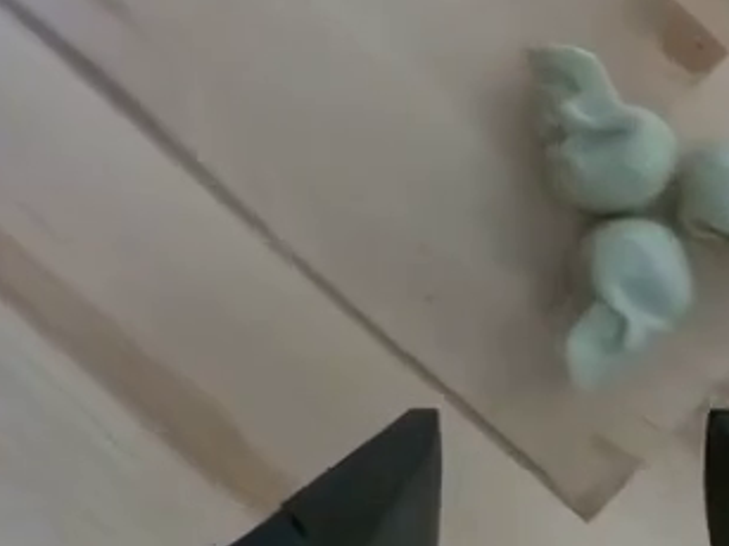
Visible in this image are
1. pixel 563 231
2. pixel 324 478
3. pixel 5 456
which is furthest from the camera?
pixel 5 456

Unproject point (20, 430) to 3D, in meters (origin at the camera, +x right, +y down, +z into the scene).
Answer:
(-0.067, 0.032, 0.166)

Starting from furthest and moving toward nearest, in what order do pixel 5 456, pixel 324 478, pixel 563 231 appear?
pixel 5 456 > pixel 563 231 > pixel 324 478

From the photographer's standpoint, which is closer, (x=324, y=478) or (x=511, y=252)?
(x=324, y=478)

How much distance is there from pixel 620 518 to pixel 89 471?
0.352ft

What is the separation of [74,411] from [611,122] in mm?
118

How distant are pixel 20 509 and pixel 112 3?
3.97 inches

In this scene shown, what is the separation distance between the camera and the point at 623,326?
131 millimetres

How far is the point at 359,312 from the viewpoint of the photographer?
154mm

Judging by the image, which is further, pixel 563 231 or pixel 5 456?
pixel 5 456

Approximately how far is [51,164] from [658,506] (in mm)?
137

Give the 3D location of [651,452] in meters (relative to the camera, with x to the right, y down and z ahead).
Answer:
(0.058, 0.036, 0.146)

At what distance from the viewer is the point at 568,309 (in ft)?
0.484

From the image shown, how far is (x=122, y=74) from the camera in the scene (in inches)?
6.30

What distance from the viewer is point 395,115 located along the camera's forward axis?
0.152m

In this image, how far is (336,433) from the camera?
15.6cm

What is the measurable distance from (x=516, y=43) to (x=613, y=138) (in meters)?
0.031

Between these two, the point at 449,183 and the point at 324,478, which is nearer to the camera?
the point at 324,478

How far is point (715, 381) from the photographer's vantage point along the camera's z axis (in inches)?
5.64

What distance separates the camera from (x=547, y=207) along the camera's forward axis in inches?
5.81

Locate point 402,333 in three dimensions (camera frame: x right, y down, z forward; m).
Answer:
(0.008, 0.012, 0.153)

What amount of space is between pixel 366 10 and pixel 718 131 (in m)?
0.071

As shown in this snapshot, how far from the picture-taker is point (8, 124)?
0.164 metres
